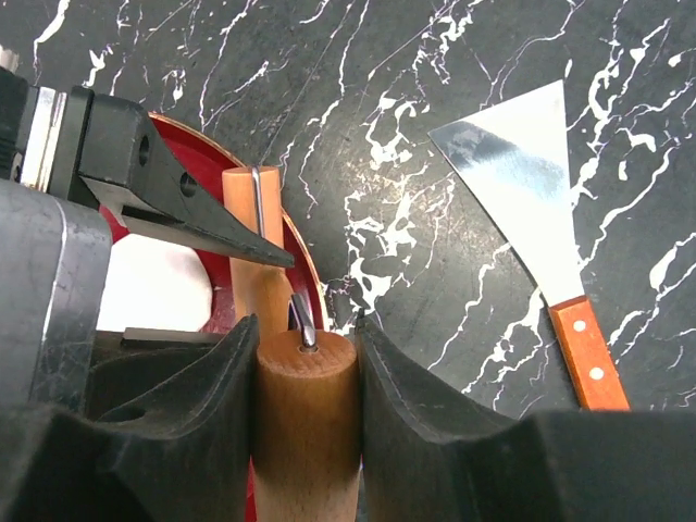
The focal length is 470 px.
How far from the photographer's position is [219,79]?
0.290 m

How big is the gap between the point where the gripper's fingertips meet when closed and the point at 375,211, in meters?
0.160

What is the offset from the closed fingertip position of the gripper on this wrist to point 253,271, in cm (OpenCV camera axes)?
(-2.6, -1.4, 7.1)

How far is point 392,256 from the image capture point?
11.74 inches

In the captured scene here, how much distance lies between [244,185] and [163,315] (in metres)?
0.129

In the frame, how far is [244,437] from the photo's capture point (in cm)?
10.7

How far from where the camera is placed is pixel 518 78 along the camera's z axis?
0.946 feet

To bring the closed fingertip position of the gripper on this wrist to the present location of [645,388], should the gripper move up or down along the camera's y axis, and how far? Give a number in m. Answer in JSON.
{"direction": "down", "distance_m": 0.060}

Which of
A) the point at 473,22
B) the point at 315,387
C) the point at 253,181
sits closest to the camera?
the point at 315,387

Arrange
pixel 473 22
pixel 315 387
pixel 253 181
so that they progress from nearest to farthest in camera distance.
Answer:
pixel 315 387
pixel 253 181
pixel 473 22

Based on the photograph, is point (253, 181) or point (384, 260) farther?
point (384, 260)

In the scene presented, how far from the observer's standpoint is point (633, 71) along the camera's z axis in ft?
0.943

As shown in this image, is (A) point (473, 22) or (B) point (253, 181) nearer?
(B) point (253, 181)

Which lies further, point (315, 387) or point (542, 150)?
point (542, 150)

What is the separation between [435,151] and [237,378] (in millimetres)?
228

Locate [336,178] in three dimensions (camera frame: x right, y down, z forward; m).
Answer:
(-0.008, -0.051, 0.295)

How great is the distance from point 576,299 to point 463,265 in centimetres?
6.8

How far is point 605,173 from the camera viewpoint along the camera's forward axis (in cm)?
29.3

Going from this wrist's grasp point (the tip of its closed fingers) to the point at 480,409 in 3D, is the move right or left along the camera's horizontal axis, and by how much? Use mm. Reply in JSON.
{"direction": "right", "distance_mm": 41}

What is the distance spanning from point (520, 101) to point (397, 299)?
0.459 feet

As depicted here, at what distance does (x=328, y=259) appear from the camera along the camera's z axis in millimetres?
299

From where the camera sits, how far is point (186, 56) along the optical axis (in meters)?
0.289

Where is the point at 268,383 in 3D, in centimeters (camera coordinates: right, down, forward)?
(-1.9, 3.0, 11.3)

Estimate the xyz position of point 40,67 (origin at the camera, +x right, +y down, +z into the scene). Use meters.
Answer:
(-0.199, -0.125, 0.290)

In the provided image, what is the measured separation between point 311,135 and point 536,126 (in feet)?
0.444

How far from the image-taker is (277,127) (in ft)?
0.959

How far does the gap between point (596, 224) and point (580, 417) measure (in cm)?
29.4
